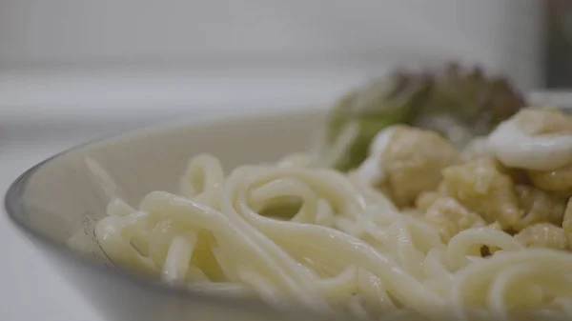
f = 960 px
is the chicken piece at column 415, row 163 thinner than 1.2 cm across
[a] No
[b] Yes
[a]
